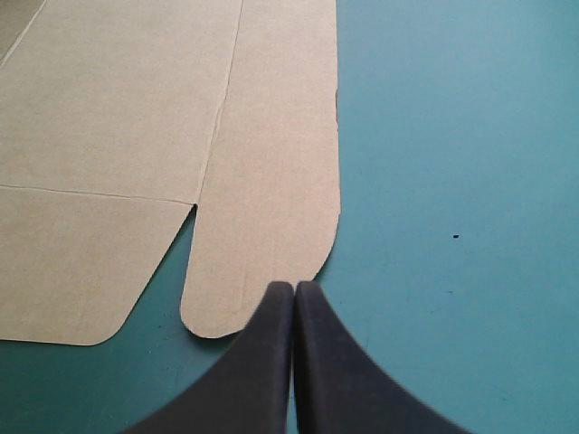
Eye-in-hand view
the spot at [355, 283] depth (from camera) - 28.3 cm
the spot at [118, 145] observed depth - 33.8 cm
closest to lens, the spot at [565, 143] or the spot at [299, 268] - the spot at [299, 268]
